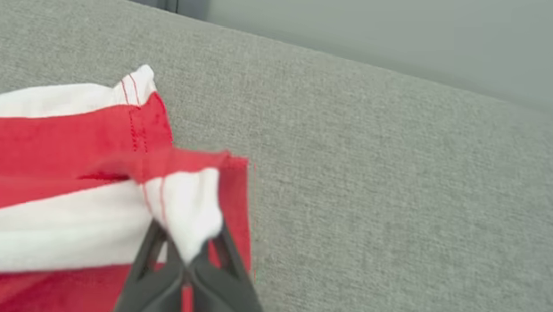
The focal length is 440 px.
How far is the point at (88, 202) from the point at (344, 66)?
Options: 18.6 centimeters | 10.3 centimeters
18.6 centimeters
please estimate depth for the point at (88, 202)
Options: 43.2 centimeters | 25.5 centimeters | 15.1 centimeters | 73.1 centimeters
15.1 centimeters
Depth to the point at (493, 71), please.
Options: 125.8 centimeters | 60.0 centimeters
60.0 centimeters
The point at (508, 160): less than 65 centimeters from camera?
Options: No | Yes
Yes
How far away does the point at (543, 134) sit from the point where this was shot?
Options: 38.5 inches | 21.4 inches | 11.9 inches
11.9 inches
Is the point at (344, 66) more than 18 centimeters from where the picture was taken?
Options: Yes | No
Yes
